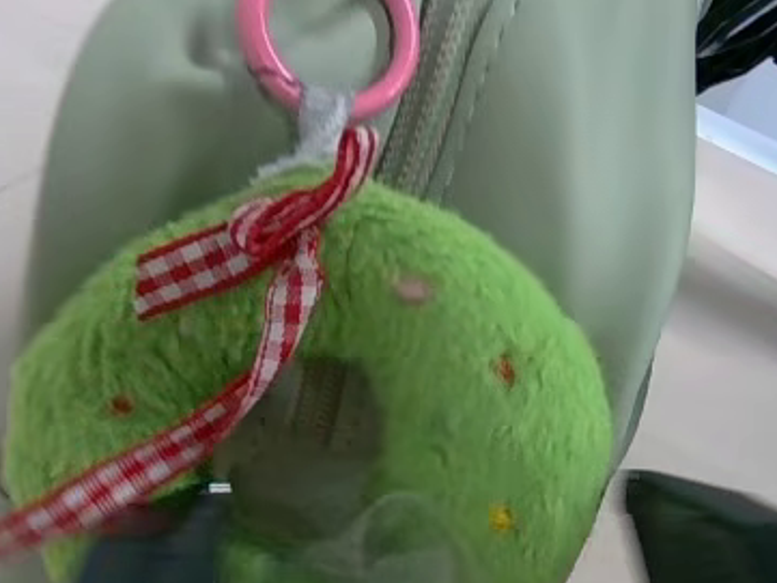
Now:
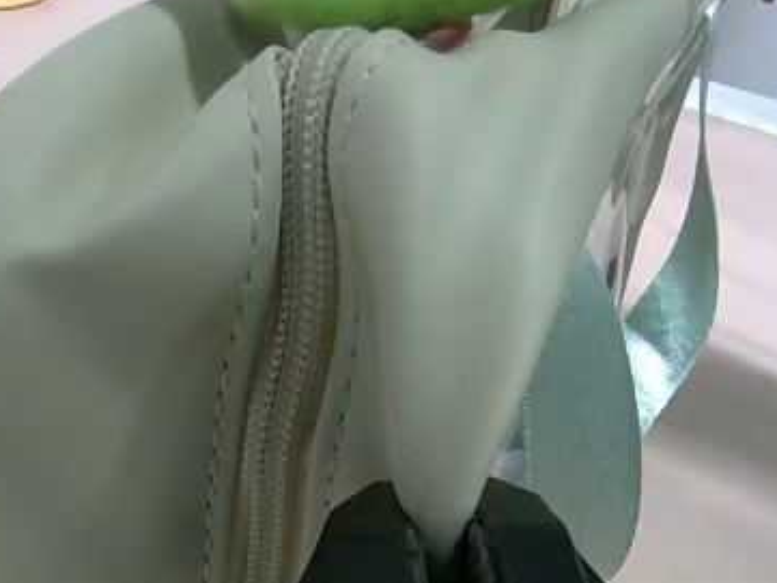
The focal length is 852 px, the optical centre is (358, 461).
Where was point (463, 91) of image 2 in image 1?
[579, 25]
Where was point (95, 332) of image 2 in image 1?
[230, 193]
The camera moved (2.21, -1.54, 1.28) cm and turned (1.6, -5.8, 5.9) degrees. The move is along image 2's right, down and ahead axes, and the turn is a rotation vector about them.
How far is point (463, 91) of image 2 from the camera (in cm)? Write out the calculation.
Match in image 1: (579, 25)
Lens distortion: small
With the camera's turn undone = (579, 25) rotated by (-1.6, 5.8, -5.9) degrees = (624, 17)
Shift in x = 624 - 463 = 161 px
Pixels from centre = 624 - 358 = 266 px
Depth = (focal length * move right - pixels from centre * move ahead) / shift = (852 * 2.21 - 266 * 1.28) / 161 = (1882.92 - 340.48) / 161 = 1542.44 / 161 = 9.6 cm
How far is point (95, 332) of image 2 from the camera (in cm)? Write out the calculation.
Match in image 1: (230, 193)
Lens distortion: small
With the camera's turn undone = (230, 193) rotated by (-1.6, 5.8, -5.9) degrees = (293, 232)
Shift in x = 293 - 95 = 198 px
Pixels from centre = 293 - 358 = -65 px
Depth = (focal length * move right - pixels from centre * move ahead) / shift = (852 * 2.21 - (-65) * 1.28) / 198 = (1882.92 - (-83.2)) / 198 = 1966.12 / 198 = 9.9 cm
